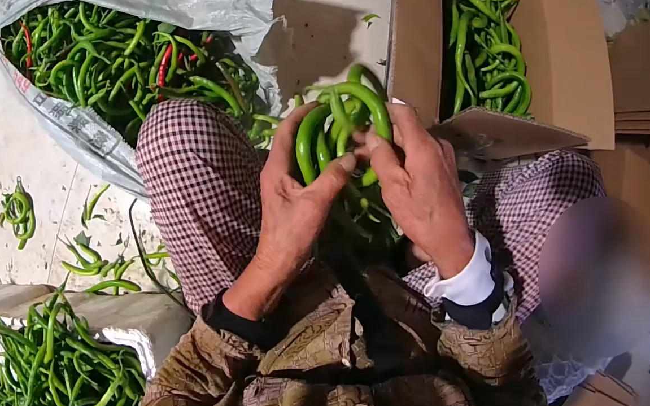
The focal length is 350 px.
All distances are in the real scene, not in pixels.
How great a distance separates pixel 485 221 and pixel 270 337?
0.987 ft

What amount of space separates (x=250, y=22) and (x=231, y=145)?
285 mm

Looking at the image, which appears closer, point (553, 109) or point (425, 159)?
point (425, 159)

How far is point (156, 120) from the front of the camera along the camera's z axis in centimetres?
30.1

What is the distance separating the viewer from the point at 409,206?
259mm

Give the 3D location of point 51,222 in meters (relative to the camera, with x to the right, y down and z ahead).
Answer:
(-0.742, 0.057, 0.736)

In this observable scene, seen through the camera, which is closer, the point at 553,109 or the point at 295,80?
the point at 553,109

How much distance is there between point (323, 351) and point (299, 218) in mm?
146

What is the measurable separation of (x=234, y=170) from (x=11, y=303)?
28.60 inches

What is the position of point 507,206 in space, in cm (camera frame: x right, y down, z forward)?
(22.8, 0.5, 38.9)

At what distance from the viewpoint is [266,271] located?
302 mm

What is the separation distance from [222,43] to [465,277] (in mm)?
656

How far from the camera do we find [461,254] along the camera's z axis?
25.7cm

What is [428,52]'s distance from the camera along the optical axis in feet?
1.299

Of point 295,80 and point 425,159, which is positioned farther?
point 295,80

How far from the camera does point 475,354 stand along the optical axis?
0.951 feet

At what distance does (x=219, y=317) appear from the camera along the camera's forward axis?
0.993ft

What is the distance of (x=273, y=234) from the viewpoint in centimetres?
29.9

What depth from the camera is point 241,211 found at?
1.182 ft

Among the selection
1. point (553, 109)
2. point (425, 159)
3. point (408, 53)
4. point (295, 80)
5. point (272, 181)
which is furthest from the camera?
point (295, 80)

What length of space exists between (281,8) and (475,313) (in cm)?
72.3

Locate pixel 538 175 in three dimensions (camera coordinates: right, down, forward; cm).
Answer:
(25.7, -3.2, 35.8)

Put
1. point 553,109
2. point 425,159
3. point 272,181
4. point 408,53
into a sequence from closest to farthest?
1. point 425,159
2. point 272,181
3. point 408,53
4. point 553,109
